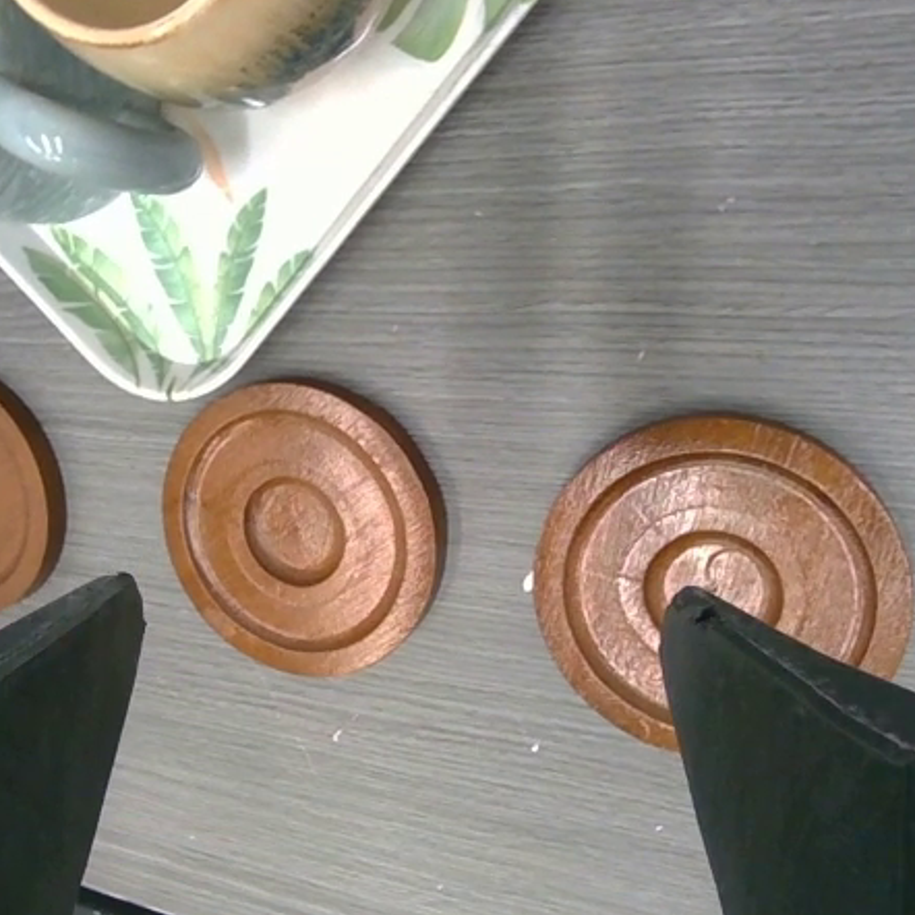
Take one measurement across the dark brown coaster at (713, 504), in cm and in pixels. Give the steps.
Physical size ≈ 10.7 cm
Edges: (543, 627), (887, 511)
Size in pixels = √((887 − 543)² + (627 − 511)²) = 363 px
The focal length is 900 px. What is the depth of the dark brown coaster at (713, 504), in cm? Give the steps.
Depth = focal length × physical size / size in pixels = 900 × 10.7 / 363 = 26.5 cm
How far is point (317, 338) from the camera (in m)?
0.307
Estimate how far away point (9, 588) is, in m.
0.378
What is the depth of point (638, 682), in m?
0.287
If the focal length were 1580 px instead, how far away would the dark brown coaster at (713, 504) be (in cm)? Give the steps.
Depth = focal length × physical size / size in pixels = 1580 × 10.7 / 363 = 46.6 cm
